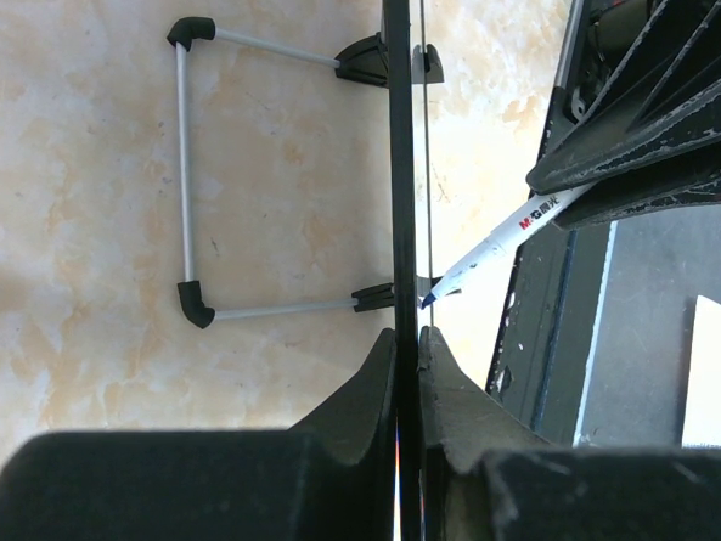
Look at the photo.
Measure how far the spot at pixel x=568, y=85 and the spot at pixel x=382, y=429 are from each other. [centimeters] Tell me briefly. Best guess: 47.9 centimetres.
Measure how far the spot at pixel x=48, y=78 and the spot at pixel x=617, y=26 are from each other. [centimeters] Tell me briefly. Best guess: 45.9 centimetres.
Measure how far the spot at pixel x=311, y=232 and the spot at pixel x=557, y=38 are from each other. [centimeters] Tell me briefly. Best guess: 32.7 centimetres.
